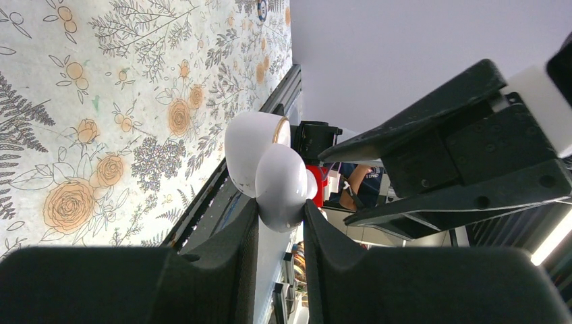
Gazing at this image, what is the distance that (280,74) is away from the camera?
67.4cm

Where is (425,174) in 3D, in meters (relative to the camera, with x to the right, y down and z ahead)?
(0.102, 0.007, 0.213)

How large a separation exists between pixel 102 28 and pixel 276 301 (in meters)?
0.841

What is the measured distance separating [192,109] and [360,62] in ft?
1.912

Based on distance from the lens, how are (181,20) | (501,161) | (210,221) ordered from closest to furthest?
(501,161) < (181,20) < (210,221)

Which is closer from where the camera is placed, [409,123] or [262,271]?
[409,123]

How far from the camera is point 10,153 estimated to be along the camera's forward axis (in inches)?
6.86

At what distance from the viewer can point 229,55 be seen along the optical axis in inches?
16.80

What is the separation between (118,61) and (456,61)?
77.1cm

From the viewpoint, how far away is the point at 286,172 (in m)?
0.119

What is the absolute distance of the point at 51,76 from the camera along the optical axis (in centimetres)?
19.1

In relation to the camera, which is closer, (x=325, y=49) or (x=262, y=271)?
(x=262, y=271)

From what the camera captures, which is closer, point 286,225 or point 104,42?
point 286,225

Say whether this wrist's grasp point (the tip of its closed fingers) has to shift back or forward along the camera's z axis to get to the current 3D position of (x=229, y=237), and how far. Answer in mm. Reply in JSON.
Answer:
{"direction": "back", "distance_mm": 57}

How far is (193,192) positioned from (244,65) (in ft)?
0.758

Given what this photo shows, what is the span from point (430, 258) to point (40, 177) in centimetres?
24.1

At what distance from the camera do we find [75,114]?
8.27 inches

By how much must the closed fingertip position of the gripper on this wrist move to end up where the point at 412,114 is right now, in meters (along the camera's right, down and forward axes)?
(0.085, -0.052, 0.042)

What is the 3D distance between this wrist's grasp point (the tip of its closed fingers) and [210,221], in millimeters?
308

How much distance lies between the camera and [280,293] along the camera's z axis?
868 mm

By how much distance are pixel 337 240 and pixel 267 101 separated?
1.816ft

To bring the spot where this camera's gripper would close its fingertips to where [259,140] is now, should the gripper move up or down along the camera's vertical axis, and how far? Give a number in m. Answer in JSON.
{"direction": "up", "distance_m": 0.030}

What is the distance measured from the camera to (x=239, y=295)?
3.02 inches

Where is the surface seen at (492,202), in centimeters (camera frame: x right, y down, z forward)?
(11.9, 2.2, 16.7)

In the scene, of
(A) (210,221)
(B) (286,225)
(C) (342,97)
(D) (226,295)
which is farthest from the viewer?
(C) (342,97)

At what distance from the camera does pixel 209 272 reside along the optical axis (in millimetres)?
49

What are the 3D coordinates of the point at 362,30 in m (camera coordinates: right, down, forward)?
(0.193, -0.346, 0.739)
